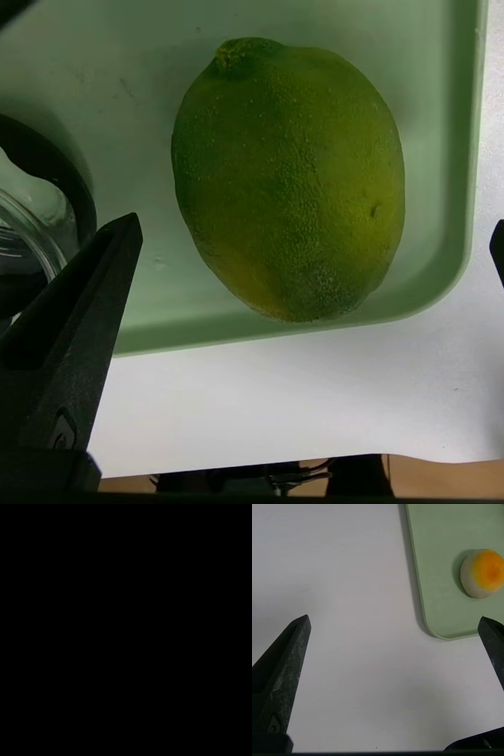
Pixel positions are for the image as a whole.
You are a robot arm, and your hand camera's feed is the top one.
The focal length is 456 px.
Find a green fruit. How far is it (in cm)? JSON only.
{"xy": [290, 181], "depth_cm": 10.0}
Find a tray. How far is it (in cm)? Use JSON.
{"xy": [259, 338], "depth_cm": 20.9}
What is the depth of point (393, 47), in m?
0.14
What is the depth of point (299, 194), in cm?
10.0
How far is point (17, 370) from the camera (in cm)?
7.3
